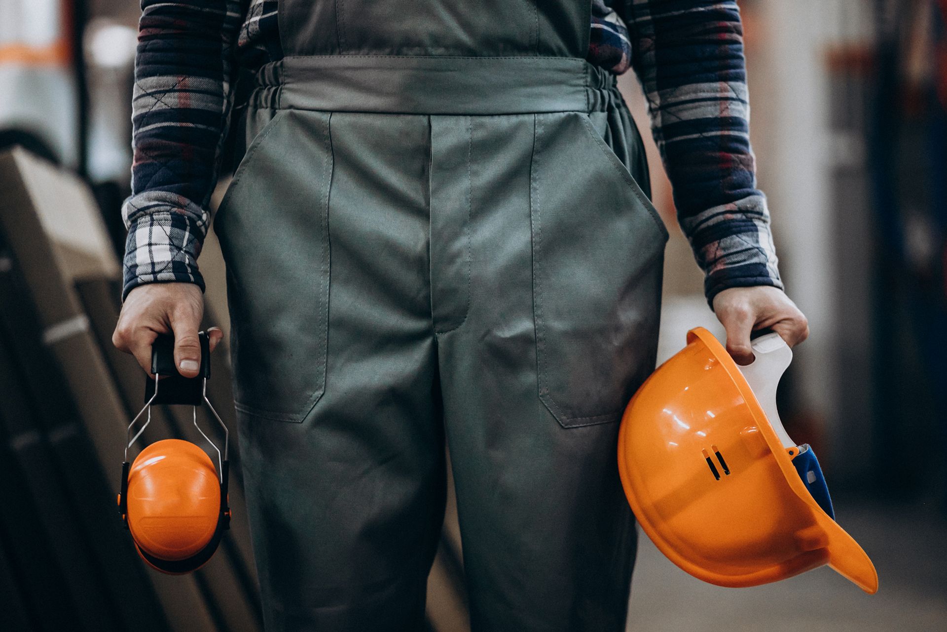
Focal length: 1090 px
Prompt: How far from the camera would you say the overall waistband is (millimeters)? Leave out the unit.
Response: 1033

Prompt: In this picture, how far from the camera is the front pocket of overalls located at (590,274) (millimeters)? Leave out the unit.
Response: 1057

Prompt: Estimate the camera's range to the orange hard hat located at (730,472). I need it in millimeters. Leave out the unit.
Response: 1018

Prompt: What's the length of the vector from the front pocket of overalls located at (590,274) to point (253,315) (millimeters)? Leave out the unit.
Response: 331

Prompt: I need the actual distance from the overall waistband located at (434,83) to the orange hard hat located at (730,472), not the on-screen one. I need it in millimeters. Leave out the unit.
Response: 460

